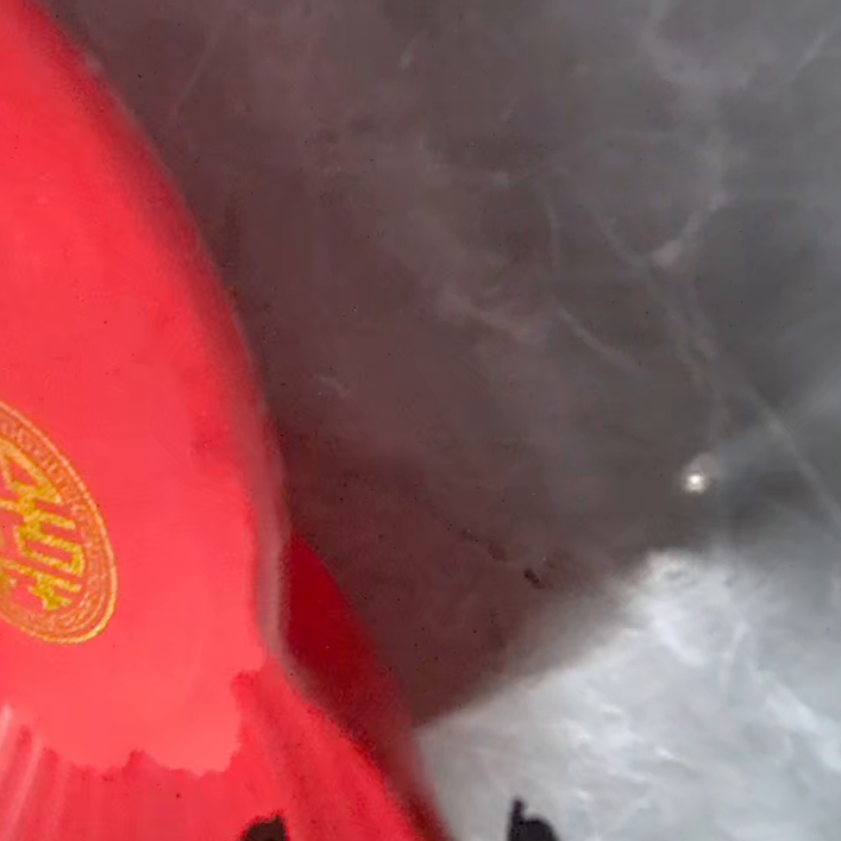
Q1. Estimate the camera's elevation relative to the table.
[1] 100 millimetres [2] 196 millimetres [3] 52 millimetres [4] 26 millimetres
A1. 1

